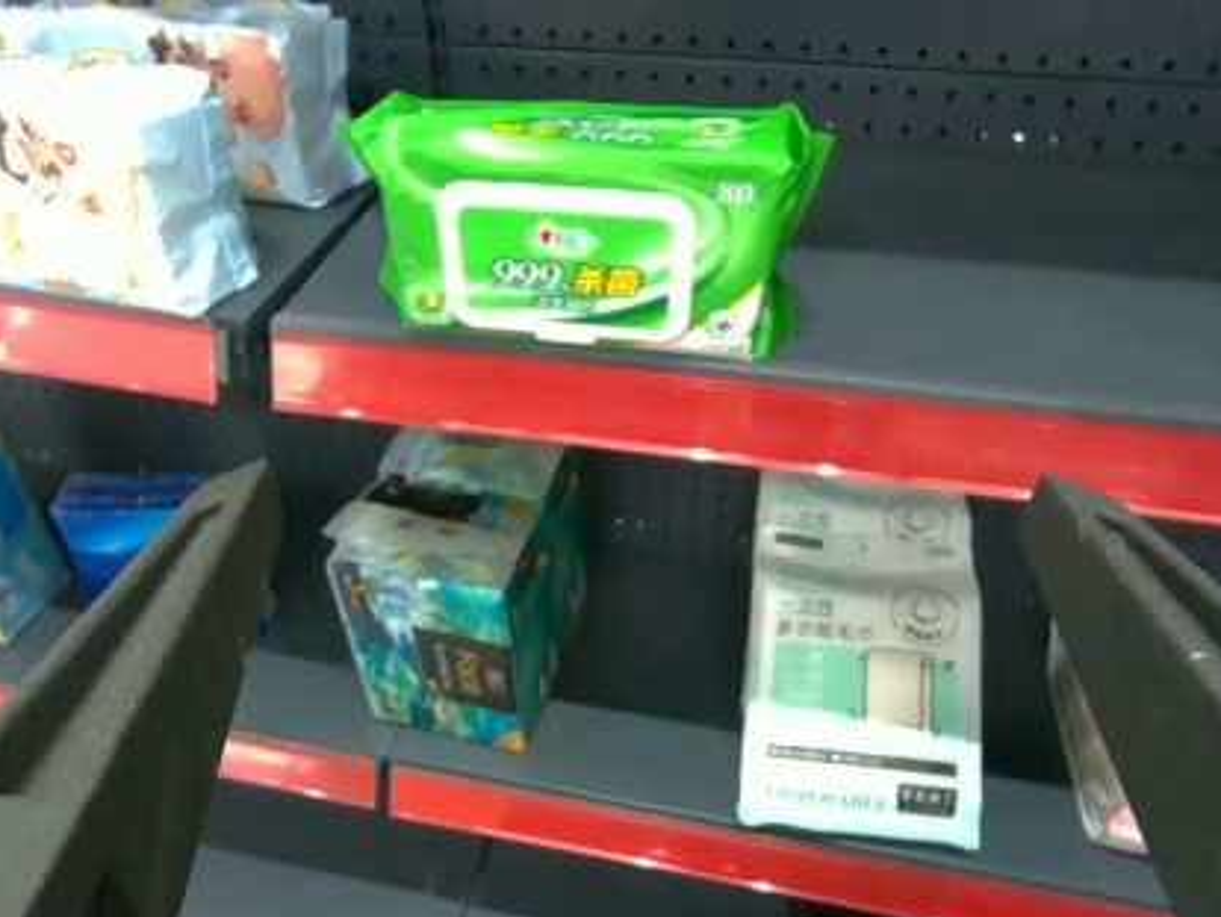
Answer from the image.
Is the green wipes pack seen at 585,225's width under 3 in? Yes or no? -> no
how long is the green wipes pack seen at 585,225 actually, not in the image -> 18 cm
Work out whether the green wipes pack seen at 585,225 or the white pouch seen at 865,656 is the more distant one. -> the white pouch
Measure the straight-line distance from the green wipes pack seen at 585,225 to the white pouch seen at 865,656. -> 42 cm
